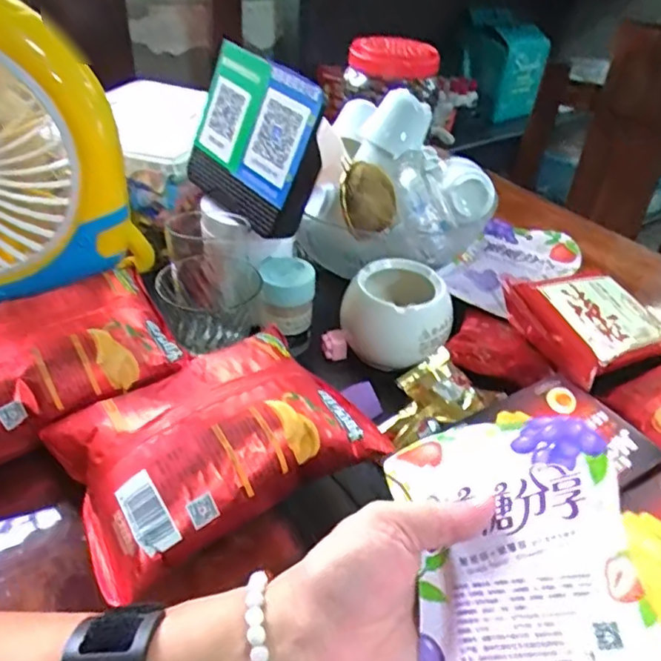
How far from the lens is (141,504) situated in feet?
1.055

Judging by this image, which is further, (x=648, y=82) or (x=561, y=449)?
(x=648, y=82)

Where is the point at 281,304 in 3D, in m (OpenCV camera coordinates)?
(-0.041, -0.022, 0.502)

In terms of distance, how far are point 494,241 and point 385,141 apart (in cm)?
16.1

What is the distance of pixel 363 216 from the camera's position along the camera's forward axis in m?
0.549

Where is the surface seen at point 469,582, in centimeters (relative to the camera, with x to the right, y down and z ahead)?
(6.4, 11.6, 27.3)

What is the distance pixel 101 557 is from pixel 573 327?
1.253 ft

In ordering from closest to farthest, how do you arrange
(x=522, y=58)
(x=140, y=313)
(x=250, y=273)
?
(x=140, y=313), (x=250, y=273), (x=522, y=58)

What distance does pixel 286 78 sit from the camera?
447mm

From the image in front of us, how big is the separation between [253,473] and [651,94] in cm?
120.6

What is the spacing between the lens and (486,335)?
20.99 inches

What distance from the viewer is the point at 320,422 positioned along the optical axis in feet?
1.186

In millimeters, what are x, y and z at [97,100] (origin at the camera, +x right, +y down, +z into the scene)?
(-182, -180, 462)

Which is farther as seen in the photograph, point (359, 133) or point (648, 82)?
point (648, 82)

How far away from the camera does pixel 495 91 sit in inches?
67.12

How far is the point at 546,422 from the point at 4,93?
0.435 meters

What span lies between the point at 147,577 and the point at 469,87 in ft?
5.467

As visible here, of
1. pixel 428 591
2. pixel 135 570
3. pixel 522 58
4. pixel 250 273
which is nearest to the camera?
pixel 428 591

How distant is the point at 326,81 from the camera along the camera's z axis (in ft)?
4.936

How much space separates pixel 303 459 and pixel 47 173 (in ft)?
0.916

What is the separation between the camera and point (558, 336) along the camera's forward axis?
0.483 m

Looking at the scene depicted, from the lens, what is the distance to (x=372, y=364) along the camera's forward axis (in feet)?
1.725
